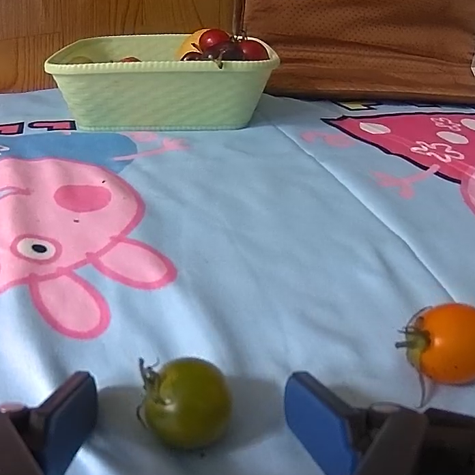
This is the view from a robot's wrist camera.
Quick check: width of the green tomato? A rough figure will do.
1 inch
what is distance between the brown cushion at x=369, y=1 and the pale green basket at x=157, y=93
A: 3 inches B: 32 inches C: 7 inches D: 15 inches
D
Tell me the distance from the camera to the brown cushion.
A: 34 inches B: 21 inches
B
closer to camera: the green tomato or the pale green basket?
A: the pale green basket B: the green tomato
B
